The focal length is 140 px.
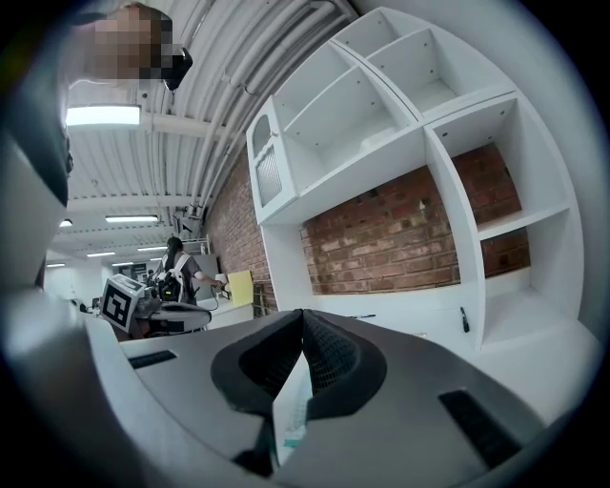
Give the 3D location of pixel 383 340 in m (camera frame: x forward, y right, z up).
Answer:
(0.057, 0.039, -0.050)

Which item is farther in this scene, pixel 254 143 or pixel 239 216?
pixel 239 216

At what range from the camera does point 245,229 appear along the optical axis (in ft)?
5.038

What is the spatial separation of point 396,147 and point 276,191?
445mm

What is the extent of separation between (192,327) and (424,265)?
28.71 inches

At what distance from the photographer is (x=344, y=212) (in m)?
0.710

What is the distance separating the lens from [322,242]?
2.691 feet

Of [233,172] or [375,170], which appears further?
[233,172]

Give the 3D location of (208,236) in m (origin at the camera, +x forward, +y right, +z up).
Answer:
(3.064, -2.306, 0.084)

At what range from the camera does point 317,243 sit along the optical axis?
0.846 m

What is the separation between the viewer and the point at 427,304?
39.4 centimetres

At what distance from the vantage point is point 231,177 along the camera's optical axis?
1.831 metres

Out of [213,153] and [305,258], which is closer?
[305,258]

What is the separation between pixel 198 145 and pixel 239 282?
1.992m

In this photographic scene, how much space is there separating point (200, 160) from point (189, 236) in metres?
2.604

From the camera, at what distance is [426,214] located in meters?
0.456

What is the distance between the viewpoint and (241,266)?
1.710m

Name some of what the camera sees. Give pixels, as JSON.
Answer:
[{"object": "pouch", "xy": [290, 420]}]
